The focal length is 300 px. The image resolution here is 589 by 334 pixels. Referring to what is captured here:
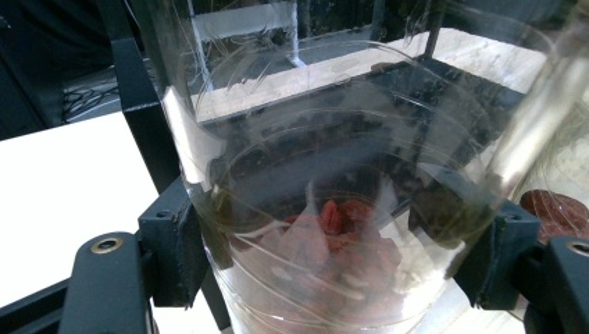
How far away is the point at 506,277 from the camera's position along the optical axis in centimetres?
7.3

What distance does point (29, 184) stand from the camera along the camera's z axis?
0.279m

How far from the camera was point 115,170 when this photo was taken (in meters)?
0.290

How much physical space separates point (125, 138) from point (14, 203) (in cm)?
11.2

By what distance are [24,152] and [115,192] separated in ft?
0.479

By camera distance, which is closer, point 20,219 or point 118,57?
point 118,57

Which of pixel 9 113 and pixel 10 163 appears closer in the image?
pixel 10 163

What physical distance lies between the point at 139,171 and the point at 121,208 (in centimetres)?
4.6

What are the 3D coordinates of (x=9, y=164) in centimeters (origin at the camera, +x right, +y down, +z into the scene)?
(-29.0, -0.2, 30.4)

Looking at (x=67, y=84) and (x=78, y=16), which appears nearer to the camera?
(x=78, y=16)

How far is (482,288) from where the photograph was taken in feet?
0.245

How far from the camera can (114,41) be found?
0.126m

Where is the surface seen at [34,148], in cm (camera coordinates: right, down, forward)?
(-28.3, -2.1, 32.5)

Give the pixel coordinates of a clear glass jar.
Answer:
(327, 209)

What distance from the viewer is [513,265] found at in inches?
2.83

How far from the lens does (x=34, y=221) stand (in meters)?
0.244

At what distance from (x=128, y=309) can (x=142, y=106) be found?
0.042 m

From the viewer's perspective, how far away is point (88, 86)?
179.7 centimetres
